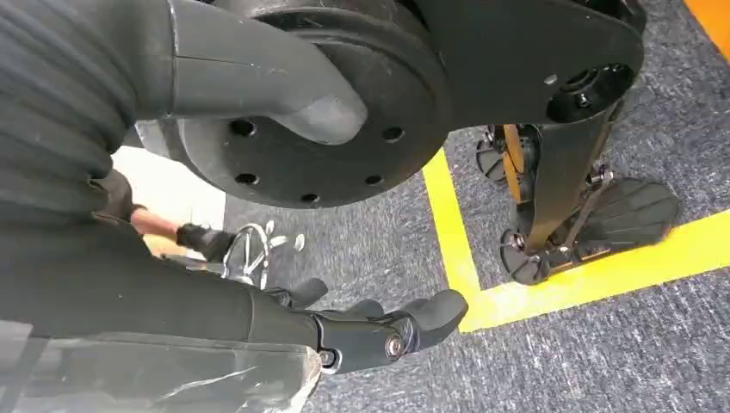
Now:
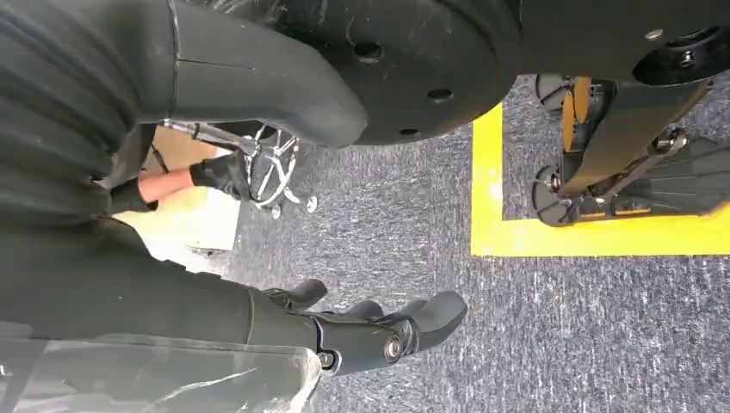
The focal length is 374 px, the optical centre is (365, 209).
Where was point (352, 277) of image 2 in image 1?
[343, 387]
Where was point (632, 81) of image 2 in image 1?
[548, 123]
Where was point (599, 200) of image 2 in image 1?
[563, 249]
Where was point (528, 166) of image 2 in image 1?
[491, 234]
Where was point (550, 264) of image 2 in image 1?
[539, 323]
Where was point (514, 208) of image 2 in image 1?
[489, 276]
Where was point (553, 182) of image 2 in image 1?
[517, 241]
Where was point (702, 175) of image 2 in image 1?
[640, 209]
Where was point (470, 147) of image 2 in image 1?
[434, 228]
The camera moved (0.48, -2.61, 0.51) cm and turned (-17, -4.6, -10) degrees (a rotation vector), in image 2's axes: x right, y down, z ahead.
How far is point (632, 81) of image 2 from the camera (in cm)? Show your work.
In image 1: (548, 123)
Lens distortion: small
With the camera's turn undone = (548, 123) rotated by (17, 4.6, 10) degrees = (635, 30)
Parallax in y = 30 - 81 = -51 px
Pixels from centre = 30 - 209 = -179 px
Depth = (focal length * move down - pixels from centre * move ahead) / parallax = (374 * (-2.61) - (-179) * 0.51) / (-51) = (-976.14 - (-91.29)) / (-51) = -884.85 / (-51) = 17.4 cm
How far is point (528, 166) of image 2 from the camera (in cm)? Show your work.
In image 1: (491, 234)
Lens distortion: small
With the camera's turn undone = (491, 234) rotated by (17, 4.6, 10) degrees = (531, 147)
Parallax in y = 147 - 166 = -19 px
Pixels from centre = 147 - 209 = -62 px
Depth = (focal length * move down - pixels from centre * move ahead) / parallax = (374 * (-2.61) - (-62) * 0.51) / (-19) = (-976.14 - (-31.62)) / (-19) = -944.52 / (-19) = 49.7 cm
